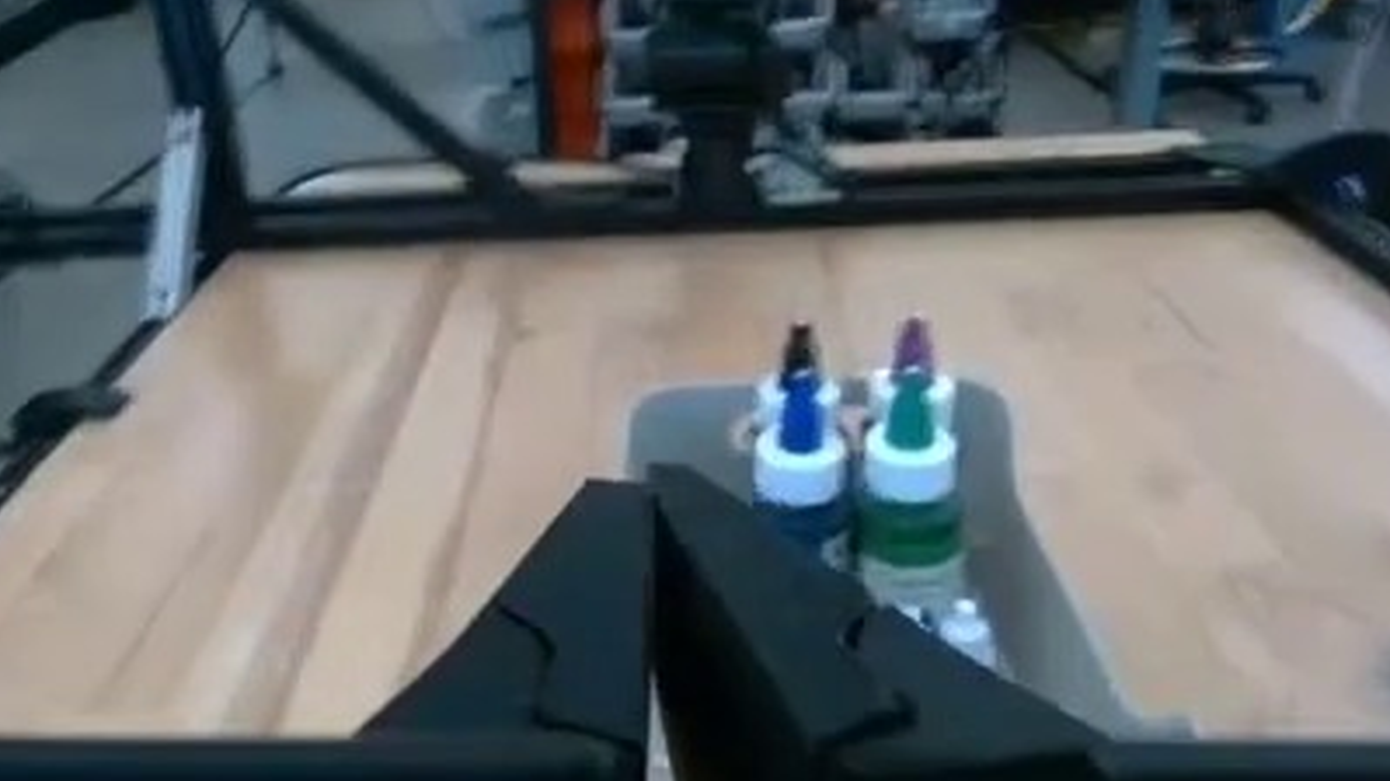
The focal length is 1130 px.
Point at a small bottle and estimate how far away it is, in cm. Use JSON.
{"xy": [796, 448], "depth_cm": 35.4}
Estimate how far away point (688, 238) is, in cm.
78.4
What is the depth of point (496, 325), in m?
0.681
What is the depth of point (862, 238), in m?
0.758
